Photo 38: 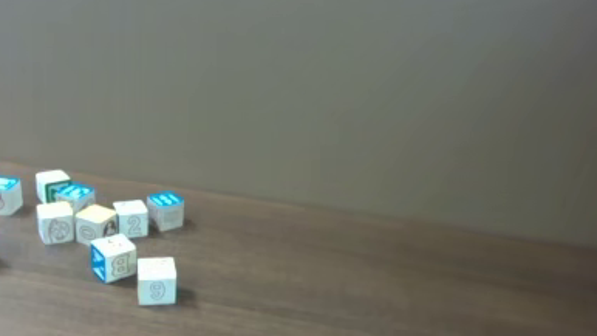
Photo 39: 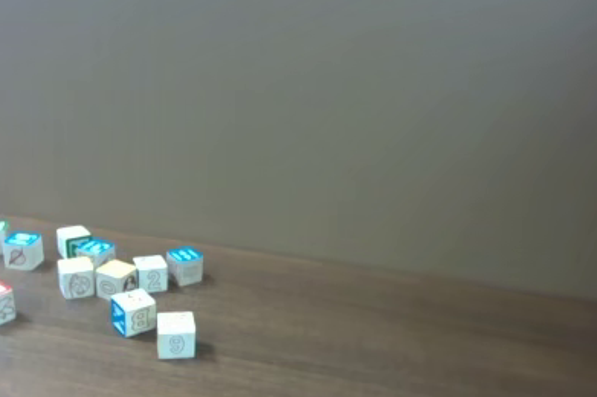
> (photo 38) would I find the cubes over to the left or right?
Left.
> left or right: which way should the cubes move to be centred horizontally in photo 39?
Right.
